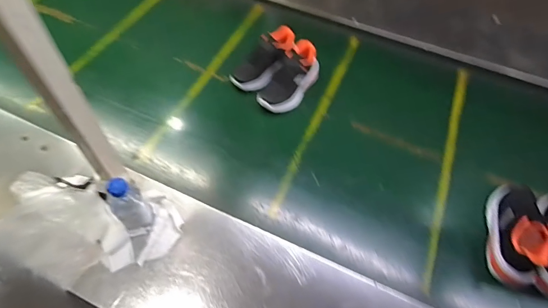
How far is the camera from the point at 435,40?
1.327 metres

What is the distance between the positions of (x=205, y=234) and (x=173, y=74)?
1.755 feet

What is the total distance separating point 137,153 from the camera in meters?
0.817

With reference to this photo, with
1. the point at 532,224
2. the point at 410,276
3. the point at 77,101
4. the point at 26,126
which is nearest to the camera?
the point at 77,101

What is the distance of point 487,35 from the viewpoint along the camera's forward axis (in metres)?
1.178

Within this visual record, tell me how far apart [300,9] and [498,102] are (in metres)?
0.699

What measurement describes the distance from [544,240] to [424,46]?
0.678 metres

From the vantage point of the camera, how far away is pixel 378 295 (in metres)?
0.668

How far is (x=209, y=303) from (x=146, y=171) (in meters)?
0.367

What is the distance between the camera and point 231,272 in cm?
66.3

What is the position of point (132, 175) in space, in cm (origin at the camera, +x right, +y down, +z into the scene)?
(-31.6, 4.8, 74.1)

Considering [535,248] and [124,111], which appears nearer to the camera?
[535,248]

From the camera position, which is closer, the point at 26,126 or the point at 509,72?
the point at 26,126

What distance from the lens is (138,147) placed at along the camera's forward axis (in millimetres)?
823

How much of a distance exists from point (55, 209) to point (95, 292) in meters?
0.173

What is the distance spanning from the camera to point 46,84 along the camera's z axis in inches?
17.50

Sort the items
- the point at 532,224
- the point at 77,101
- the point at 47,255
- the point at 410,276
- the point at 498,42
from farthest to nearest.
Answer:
the point at 498,42, the point at 410,276, the point at 532,224, the point at 47,255, the point at 77,101

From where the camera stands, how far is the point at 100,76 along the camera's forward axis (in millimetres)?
933

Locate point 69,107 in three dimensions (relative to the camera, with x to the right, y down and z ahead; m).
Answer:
(-0.302, -0.069, 0.489)

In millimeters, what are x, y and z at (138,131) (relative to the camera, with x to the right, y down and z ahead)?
(-352, -58, 864)

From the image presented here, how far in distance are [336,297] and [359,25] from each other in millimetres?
827

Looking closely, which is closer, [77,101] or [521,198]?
[77,101]

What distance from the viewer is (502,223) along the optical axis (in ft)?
2.458
